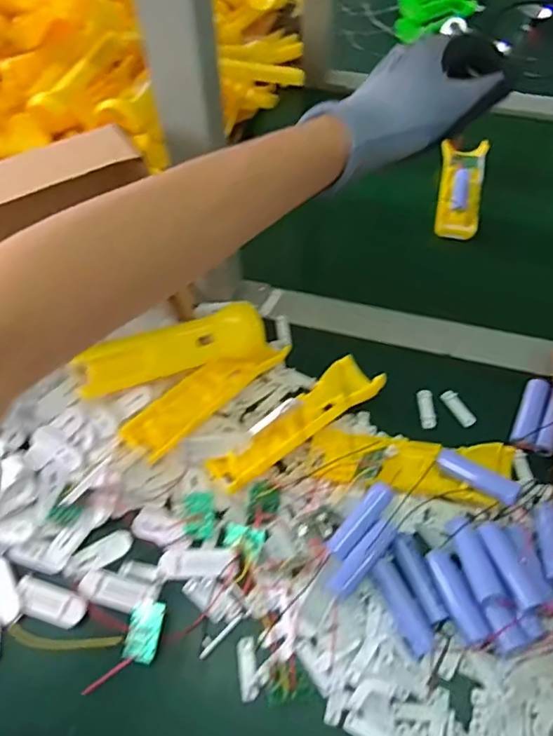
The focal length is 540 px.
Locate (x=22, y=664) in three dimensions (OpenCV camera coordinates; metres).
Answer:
(-0.183, 0.215, 0.390)

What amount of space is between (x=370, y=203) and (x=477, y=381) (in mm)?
624

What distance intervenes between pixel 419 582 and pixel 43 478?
0.307 m

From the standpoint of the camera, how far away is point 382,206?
40.82 inches

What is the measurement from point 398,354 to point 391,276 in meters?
0.549

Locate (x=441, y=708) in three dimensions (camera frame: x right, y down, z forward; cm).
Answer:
(11.1, 23.0, 36.4)

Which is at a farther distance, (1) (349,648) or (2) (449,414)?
(2) (449,414)

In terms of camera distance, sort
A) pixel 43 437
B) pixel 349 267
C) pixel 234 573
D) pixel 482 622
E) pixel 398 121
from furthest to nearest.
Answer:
pixel 349 267 > pixel 43 437 > pixel 234 573 > pixel 482 622 > pixel 398 121

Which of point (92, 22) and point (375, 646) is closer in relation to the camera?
point (375, 646)

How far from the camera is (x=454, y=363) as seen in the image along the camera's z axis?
523 millimetres

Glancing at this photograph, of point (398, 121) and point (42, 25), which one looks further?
point (42, 25)

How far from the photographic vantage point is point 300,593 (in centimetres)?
39.2

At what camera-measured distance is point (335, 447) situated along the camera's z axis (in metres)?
0.447

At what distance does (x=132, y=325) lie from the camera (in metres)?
0.487

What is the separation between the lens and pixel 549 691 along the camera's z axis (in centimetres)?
36.1

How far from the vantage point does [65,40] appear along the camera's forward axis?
0.641 m

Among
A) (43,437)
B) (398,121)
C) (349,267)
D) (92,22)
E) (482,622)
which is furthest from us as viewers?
(349,267)

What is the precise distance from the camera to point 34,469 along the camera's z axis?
0.444 metres

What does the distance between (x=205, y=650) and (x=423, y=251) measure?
84.8cm

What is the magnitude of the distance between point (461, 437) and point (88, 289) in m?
0.351

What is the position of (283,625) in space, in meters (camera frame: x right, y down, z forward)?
(0.005, 0.188, 0.394)

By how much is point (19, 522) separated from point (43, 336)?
9.28 inches

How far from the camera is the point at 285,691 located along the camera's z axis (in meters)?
0.360
